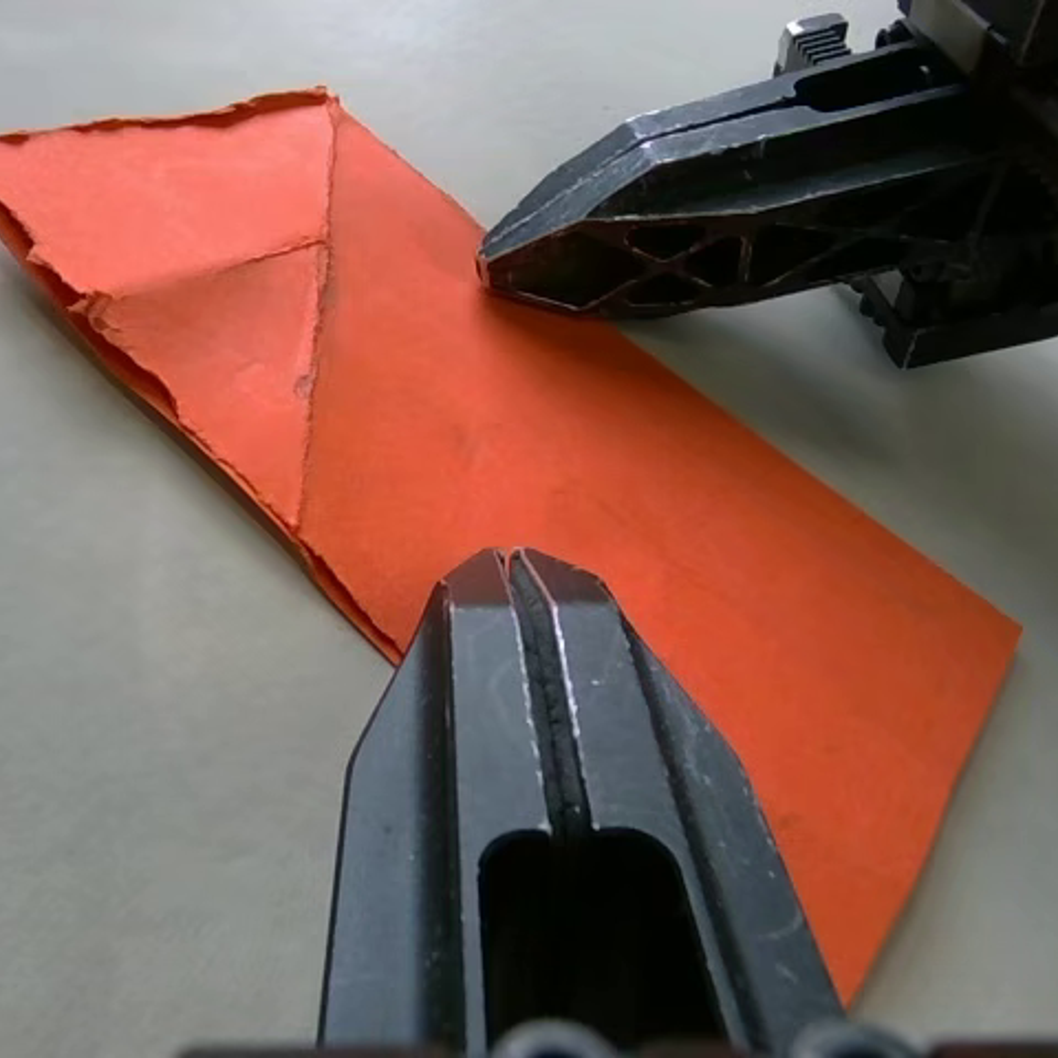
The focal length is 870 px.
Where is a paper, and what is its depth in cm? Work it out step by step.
Position in the image: (261, 270)
Opposite edges: (44, 133), (936, 821)
Apparent size = sqrt((936 - 44)^2 + (821 - 133)^2) = 1127 px
True size ≈ 15.7 cm
Depth = focal length * true size / apparent size = 870 * 15.7 / 1127 = 12.1 cm
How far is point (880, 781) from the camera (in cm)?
10.1
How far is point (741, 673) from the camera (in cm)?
10.7
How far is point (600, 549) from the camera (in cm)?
11.8
